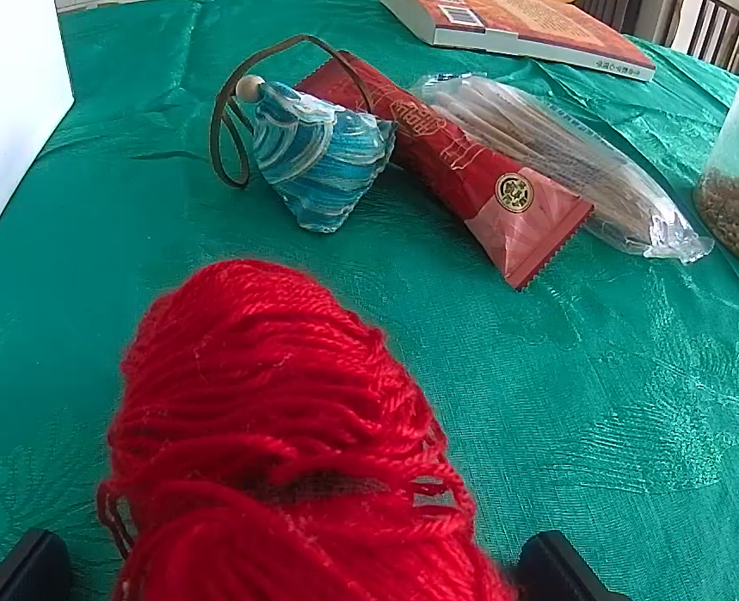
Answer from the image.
1. how far away is point (x=427, y=182) from point (x=310, y=541)
(Unit: cm)
15.0 cm
2. which of point (x=647, y=418) and point (x=310, y=541) does the camera see from farther away
point (x=647, y=418)
3. Can you estimate how far point (x=224, y=498) is from point (x=104, y=250) in cm?
12.7 cm
